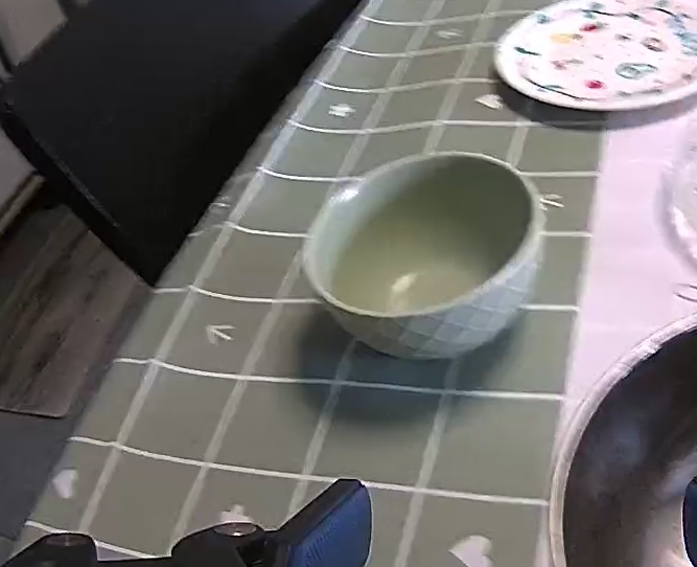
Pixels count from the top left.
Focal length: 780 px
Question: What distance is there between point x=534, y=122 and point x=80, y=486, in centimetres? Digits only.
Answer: 30.8

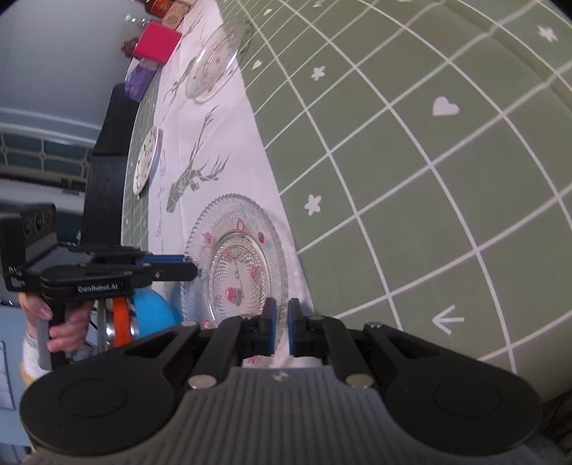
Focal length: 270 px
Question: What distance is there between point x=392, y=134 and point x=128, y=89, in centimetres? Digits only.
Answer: 99.8

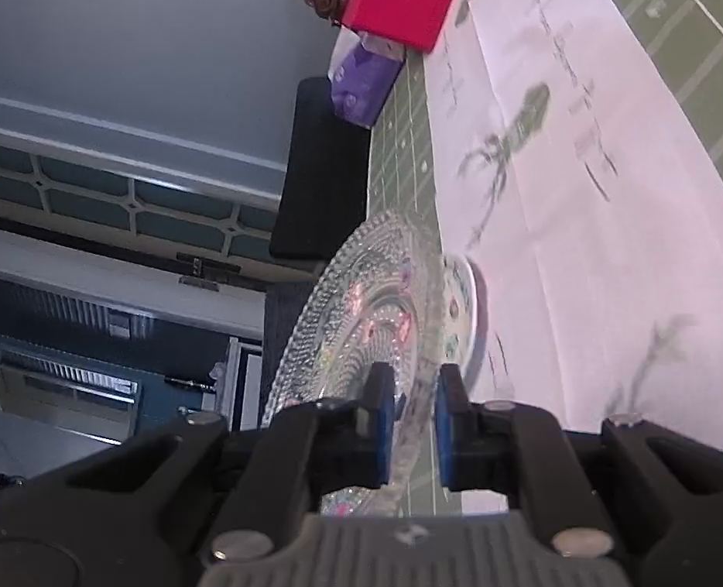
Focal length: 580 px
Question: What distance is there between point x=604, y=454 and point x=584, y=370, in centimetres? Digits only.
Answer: 25.3

